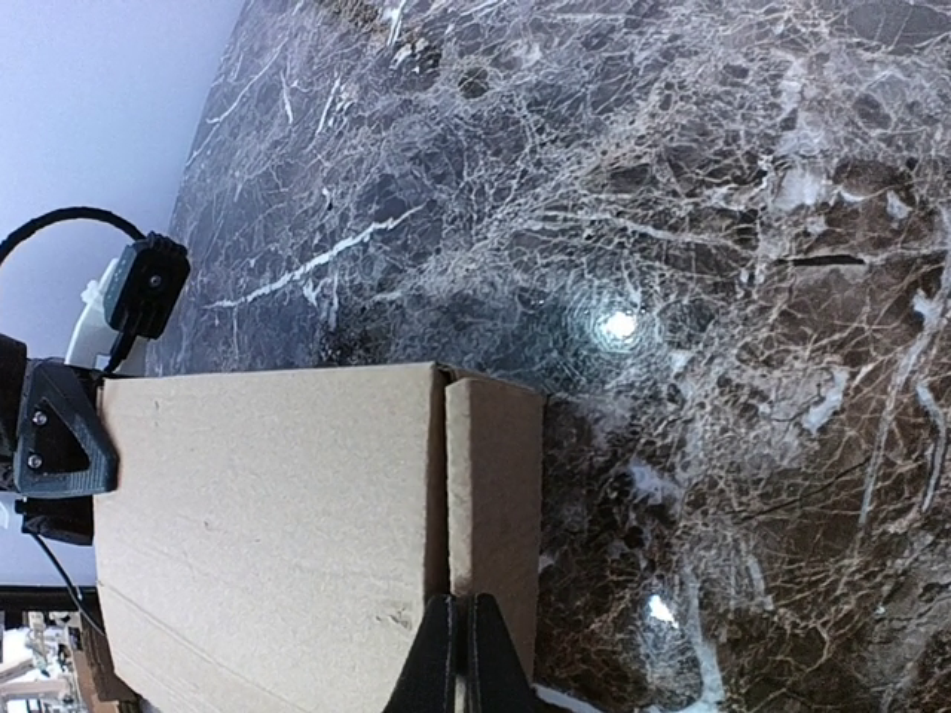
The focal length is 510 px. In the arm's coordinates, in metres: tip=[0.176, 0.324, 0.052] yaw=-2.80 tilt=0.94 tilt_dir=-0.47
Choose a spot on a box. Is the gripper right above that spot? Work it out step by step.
Box: pixel (286, 520)
Where the gripper would land: (581, 573)
Gap right in the image ≈ -0.055 m
Gap up in the image ≈ 0.014 m
Image right, in the arm's axes = (cos(yaw), sin(yaw)) = (cos(-2.80), sin(-2.80)) = (-0.942, -0.335)
Image up, in the arm's axes = (-sin(yaw), cos(yaw)) = (0.335, -0.942)
Move = gap right * image right + gap up * image up = -0.055 * (-0.942, -0.335) + 0.014 * (0.335, -0.942) = (0.056, 0.005) m
New position = tip + move = (0.176, 0.324) + (0.056, 0.005) = (0.232, 0.329) m
Length of the move = sqrt(0.056^2 + 0.005^2) = 0.056 m
Lined up (within 0.02 m)? 0.056 >= 0.02, so no
